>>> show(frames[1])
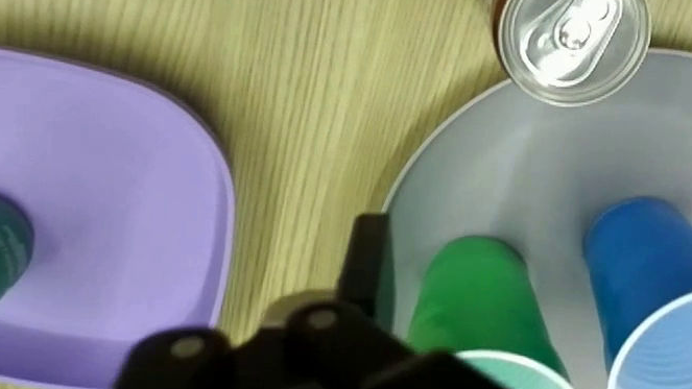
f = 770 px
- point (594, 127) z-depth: 37.5 cm
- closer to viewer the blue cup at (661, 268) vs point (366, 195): The blue cup at (661, 268)
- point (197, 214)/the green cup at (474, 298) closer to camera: The green cup at (474, 298)
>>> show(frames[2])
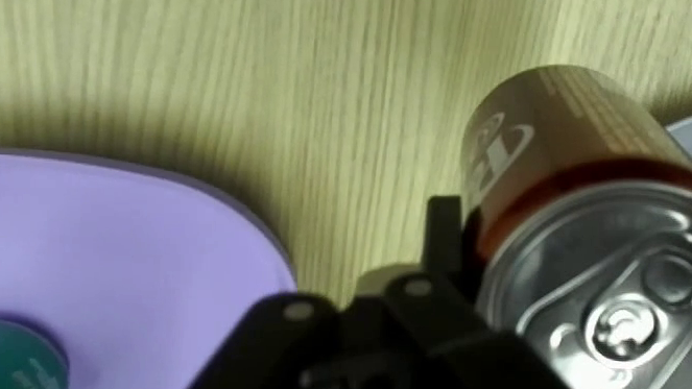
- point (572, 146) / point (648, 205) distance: 2.0 cm
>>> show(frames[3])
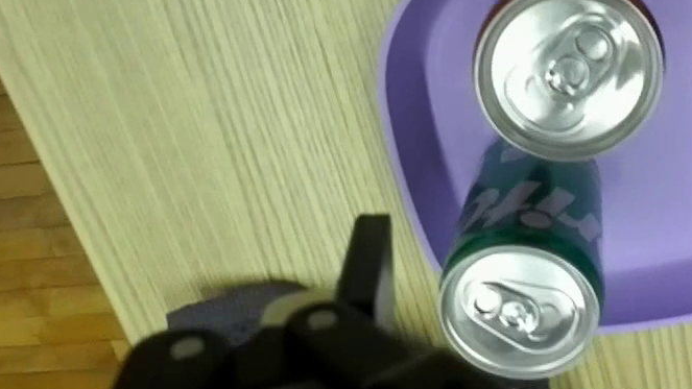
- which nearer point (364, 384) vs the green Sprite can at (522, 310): Point (364, 384)
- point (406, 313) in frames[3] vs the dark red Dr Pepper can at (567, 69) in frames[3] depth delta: 17.3 cm
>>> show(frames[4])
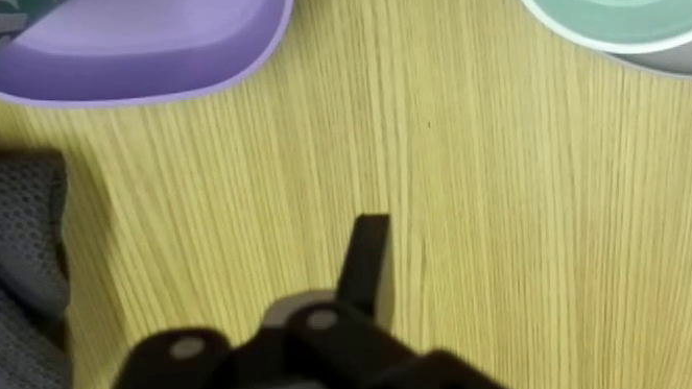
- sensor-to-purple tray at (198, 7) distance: 37.5 cm
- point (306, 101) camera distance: 39.3 cm
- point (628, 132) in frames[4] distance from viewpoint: 38.1 cm
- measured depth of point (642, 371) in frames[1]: 36.7 cm
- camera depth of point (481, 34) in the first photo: 36.1 cm
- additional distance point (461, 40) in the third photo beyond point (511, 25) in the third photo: 10.7 cm
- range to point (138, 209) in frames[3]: 40.3 cm
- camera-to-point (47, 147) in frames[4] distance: 42.3 cm
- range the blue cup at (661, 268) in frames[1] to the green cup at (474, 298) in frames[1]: 8.2 cm
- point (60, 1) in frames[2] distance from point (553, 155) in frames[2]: 22.1 cm
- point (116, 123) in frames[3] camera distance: 38.6 cm
